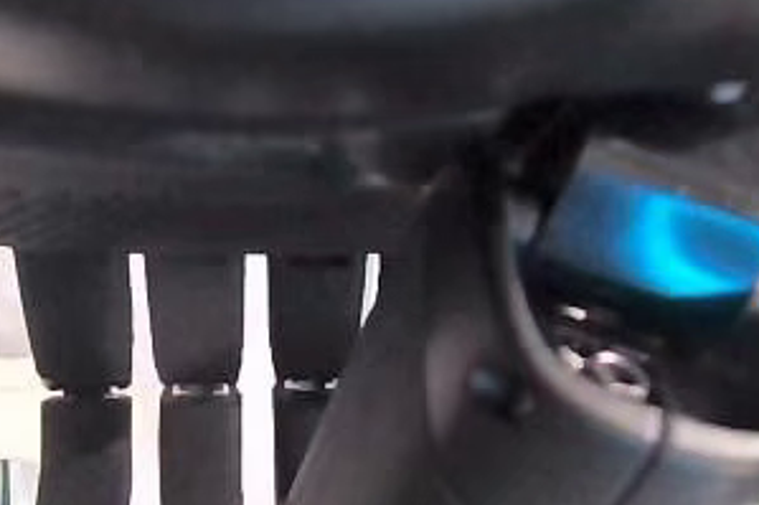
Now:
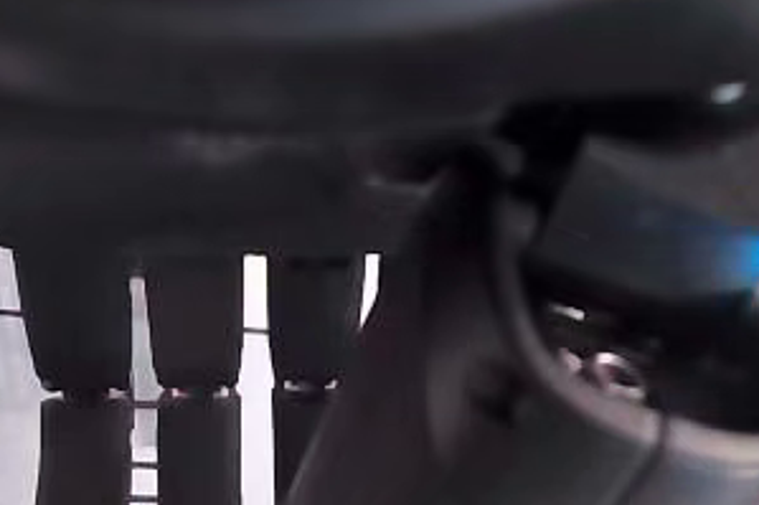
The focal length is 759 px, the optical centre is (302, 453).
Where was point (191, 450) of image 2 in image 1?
on the gripper
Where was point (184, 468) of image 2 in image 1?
on the gripper
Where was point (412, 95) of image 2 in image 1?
on the gripper
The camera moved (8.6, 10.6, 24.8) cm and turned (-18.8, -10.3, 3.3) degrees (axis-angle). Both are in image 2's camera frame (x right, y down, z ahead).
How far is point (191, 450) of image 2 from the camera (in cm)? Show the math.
Same point in image 1: it moves with the camera, so can't triangulate
Depth by eye ≈ 5.6 cm
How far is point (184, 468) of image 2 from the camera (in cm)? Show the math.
Same point in image 1: it moves with the camera, so can't triangulate
Depth by eye ≈ 5.6 cm
